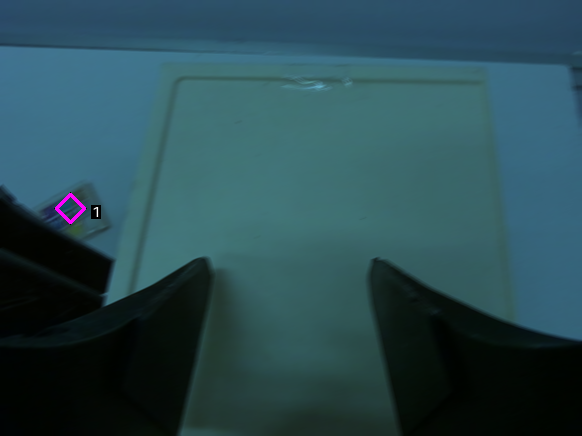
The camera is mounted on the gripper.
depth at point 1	43.0 cm
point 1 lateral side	left
